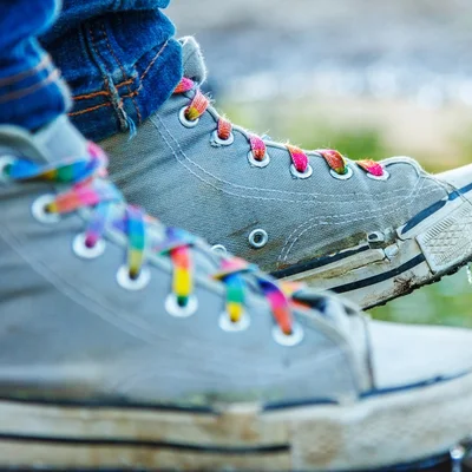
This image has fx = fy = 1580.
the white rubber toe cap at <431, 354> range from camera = 0.62 m
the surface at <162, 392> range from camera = 0.61 m
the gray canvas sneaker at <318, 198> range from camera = 0.80 m
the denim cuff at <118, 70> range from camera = 0.75 m
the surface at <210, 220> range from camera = 0.77 m
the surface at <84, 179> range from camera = 0.62 m
